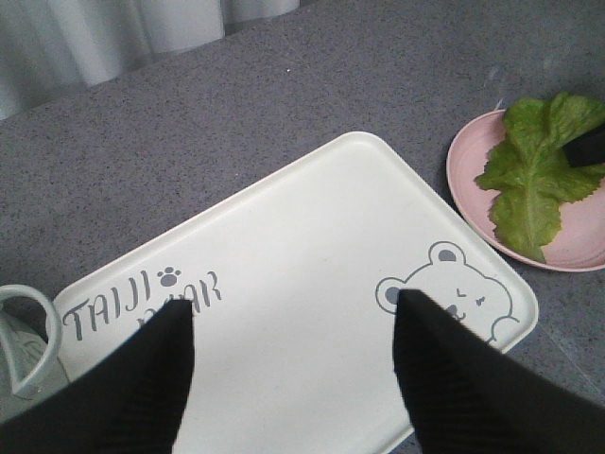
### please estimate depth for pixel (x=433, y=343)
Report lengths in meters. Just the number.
0.094

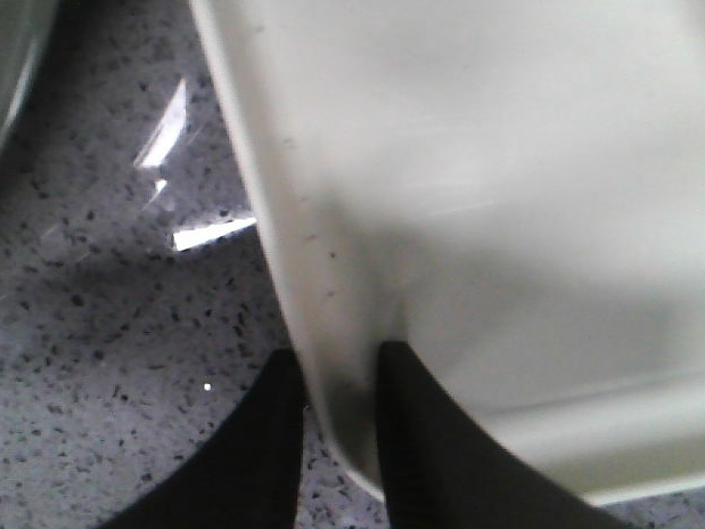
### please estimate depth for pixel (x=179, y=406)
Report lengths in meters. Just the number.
0.129

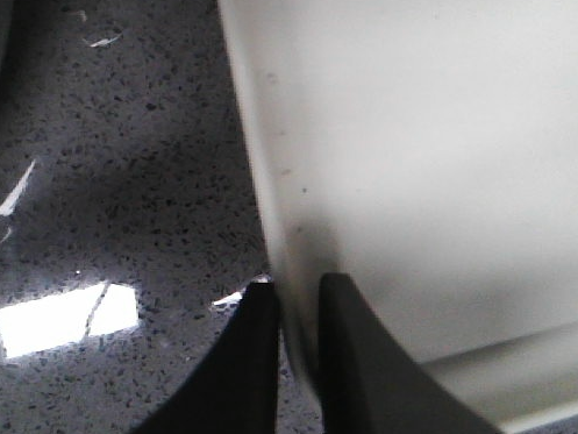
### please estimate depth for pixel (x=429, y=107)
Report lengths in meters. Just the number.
0.140

